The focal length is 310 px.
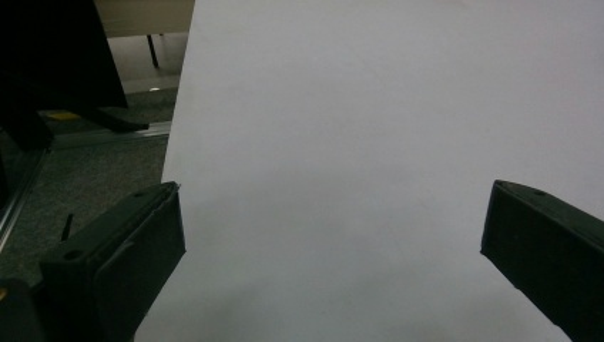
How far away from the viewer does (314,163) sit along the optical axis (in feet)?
0.58

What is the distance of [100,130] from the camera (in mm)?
930

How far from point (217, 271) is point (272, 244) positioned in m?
0.03

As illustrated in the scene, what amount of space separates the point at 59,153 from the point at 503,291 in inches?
43.19

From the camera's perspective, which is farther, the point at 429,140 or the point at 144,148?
the point at 144,148

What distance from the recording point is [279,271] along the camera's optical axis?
0.436 feet

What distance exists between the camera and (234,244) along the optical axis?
0.462 ft

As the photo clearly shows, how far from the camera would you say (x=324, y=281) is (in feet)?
0.43

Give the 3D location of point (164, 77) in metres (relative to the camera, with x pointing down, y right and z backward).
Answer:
(-0.323, -0.475, -1.063)

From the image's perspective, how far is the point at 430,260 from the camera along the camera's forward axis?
5.48 inches

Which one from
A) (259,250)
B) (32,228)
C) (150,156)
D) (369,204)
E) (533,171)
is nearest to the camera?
(259,250)

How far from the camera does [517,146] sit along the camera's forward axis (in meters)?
0.20

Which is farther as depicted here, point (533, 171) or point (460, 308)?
point (533, 171)

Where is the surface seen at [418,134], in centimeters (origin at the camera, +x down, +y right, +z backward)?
(-2.4, 7.5, -20.0)

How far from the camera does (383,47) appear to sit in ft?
0.94

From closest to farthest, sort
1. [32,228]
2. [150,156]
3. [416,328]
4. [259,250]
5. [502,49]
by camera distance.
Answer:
[416,328] → [259,250] → [502,49] → [32,228] → [150,156]

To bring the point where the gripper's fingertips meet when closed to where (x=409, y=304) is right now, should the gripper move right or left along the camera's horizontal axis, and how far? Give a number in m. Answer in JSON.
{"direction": "right", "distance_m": 0.034}

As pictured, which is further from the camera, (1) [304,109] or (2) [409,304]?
(1) [304,109]

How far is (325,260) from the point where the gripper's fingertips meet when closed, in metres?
0.04

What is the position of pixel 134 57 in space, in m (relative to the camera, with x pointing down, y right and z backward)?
(-0.420, -0.620, -1.136)

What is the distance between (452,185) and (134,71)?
3.887 feet

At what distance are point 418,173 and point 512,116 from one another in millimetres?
102

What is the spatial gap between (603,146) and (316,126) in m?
0.19

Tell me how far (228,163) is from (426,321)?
0.406 ft

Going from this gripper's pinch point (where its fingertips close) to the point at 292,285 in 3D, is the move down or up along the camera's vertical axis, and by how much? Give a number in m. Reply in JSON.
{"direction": "down", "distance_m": 0.040}

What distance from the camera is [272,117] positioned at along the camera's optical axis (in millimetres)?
206

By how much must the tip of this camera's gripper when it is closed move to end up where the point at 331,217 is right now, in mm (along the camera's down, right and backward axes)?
(15, 5, -40)
